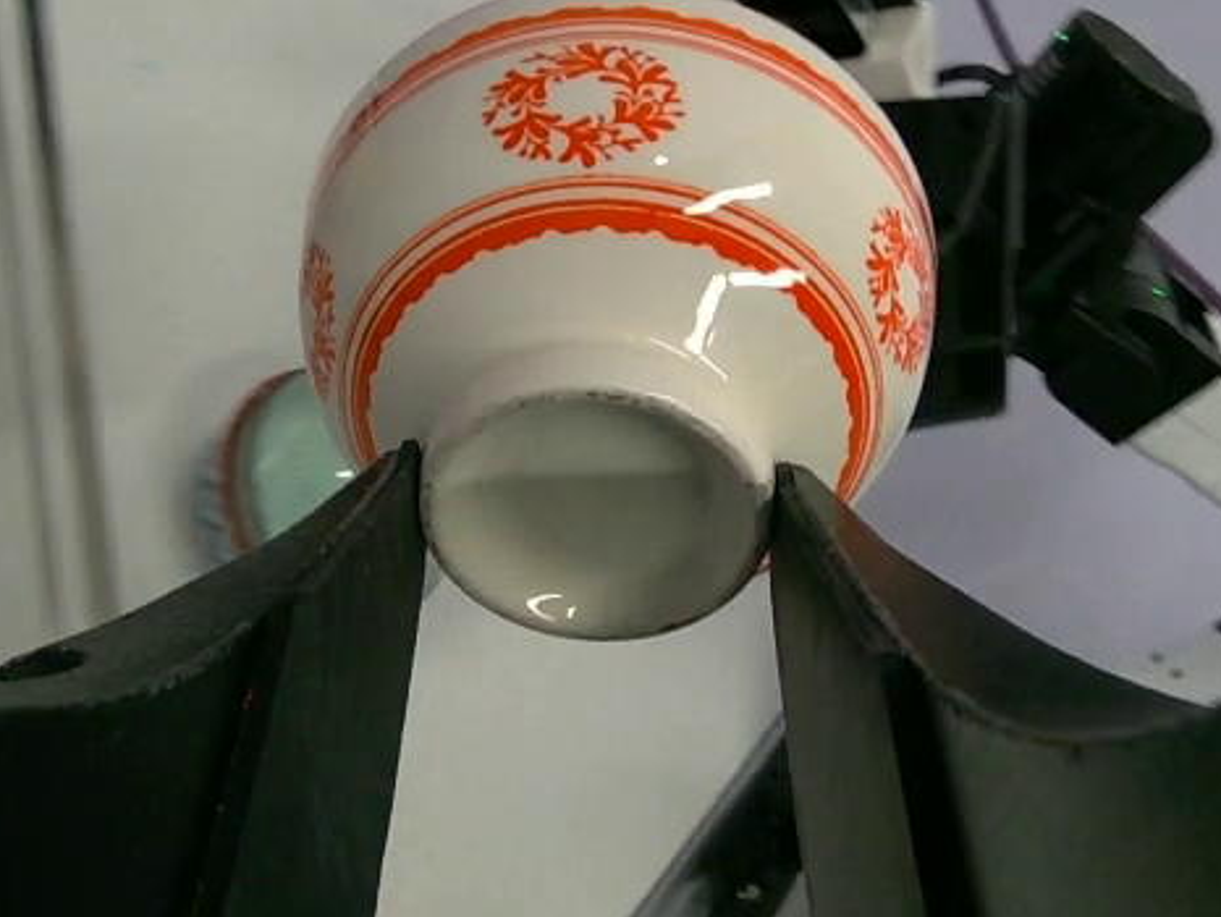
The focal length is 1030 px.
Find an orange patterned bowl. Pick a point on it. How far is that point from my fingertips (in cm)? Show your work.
Where the fingertips would meet: at (605, 482), depth ≈ 14.9 cm
Orange patterned bowl: at (617, 263), depth ≈ 13.0 cm
Forward = object depth - fingertip depth = 13.0 - 14.9 = -1.9 cm
Right of the fingertips ≈ 0.2 cm
Down from the fingertips ≈ -3.0 cm
Total distance = sqrt(forward^2 + right^2 + down^2) = sqrt((-1.9)^2 + 0.2^2 + (-3.0)^2) = 3.6 cm
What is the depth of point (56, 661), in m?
0.075
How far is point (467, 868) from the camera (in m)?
0.501
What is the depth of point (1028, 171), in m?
0.394
